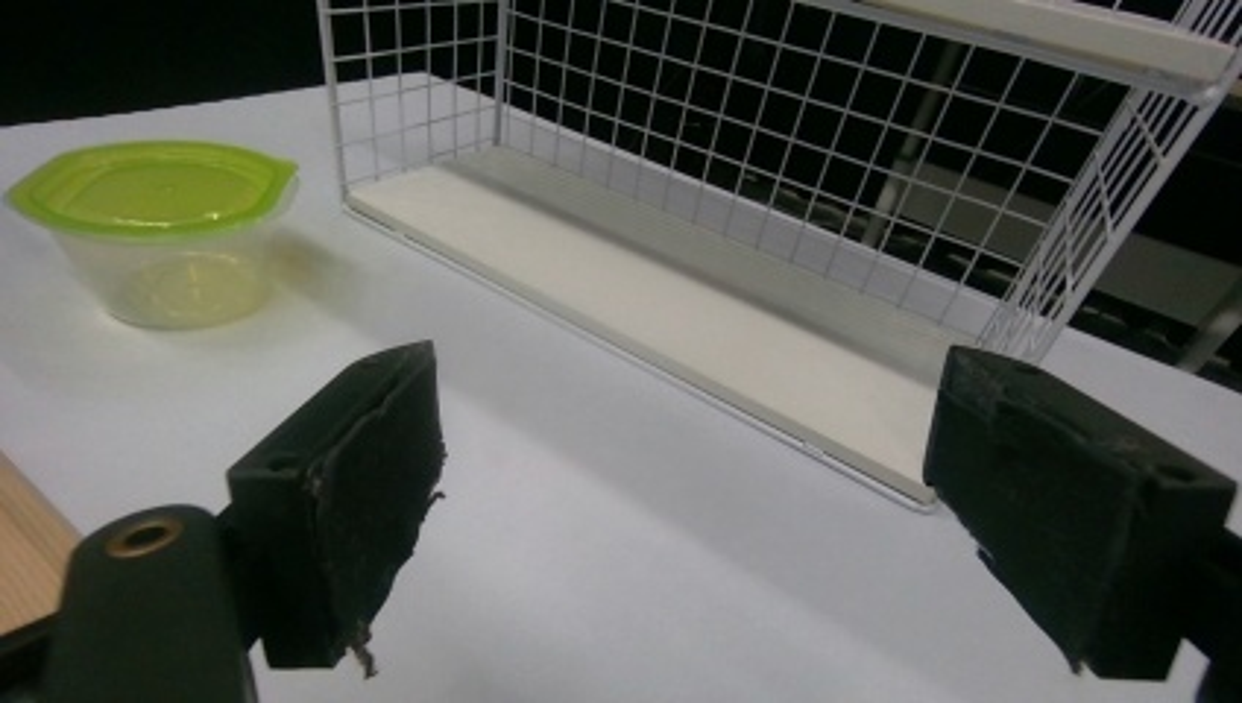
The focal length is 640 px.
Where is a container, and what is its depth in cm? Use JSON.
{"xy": [162, 212], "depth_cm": 27.9}
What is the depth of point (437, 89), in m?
0.660
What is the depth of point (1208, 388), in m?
0.424
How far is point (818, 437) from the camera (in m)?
0.303
